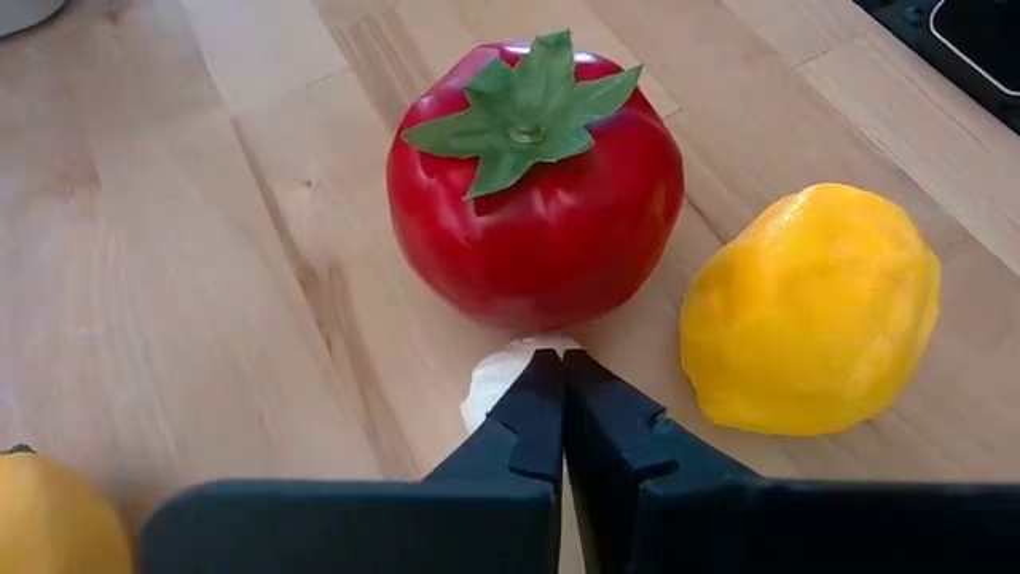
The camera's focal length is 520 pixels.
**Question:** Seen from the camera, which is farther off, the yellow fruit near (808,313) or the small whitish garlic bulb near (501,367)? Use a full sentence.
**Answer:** Of the yellow fruit near (808,313) and the small whitish garlic bulb near (501,367), the more remote from the camera is the small whitish garlic bulb.

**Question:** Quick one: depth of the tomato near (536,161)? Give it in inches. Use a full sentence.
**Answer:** The z-distance from the camera to the tomato near (536,161) is 3.7 inches.

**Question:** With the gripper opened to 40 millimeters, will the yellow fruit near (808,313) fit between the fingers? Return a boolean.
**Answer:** false

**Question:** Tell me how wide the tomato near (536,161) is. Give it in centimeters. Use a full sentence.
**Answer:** In reality, the tomato near (536,161) is 6.1 centimeters wide.

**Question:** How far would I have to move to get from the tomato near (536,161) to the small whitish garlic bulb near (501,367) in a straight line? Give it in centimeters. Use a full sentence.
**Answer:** As the crow flies, the tomato near (536,161) to the small whitish garlic bulb near (501,367) is 5.5 centimeters.

